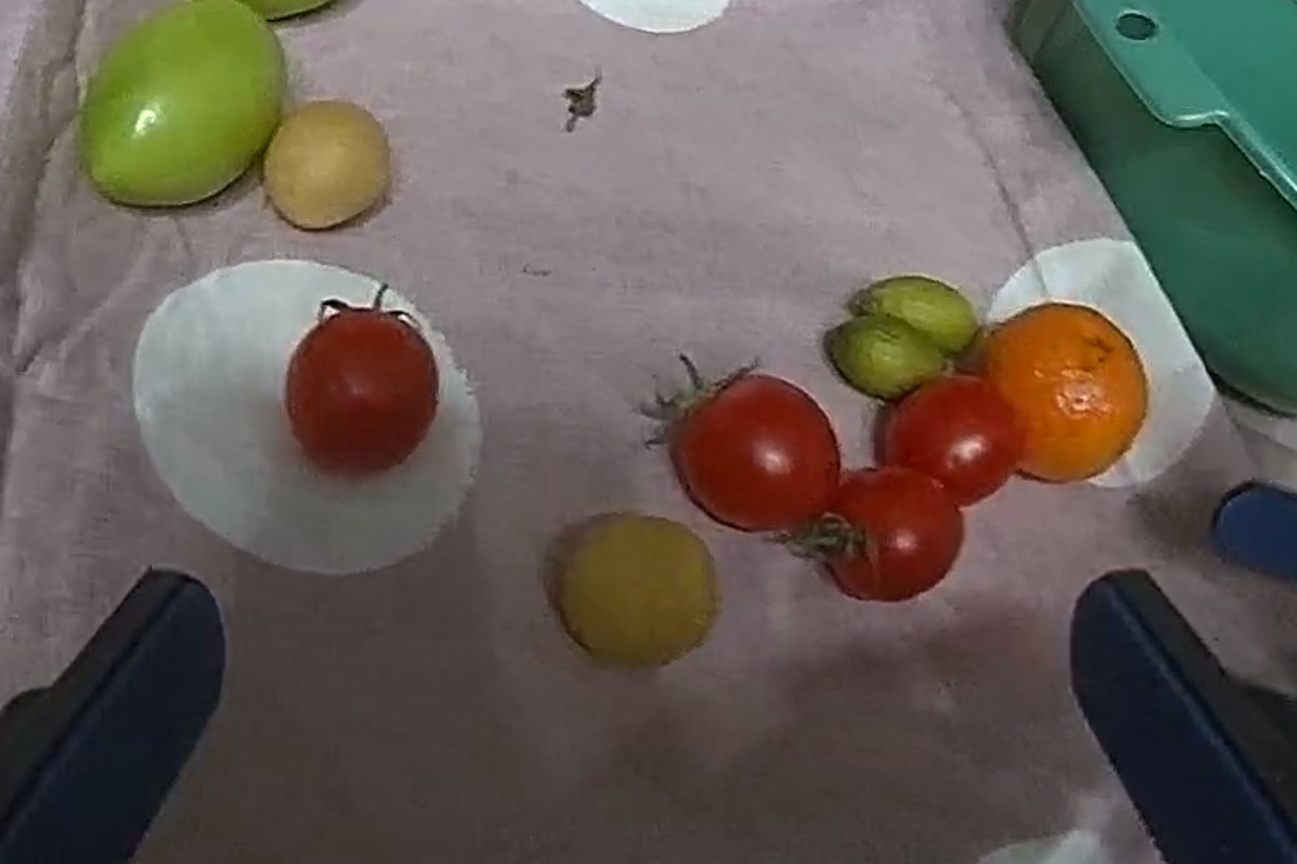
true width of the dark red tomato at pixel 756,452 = 0.031 m.
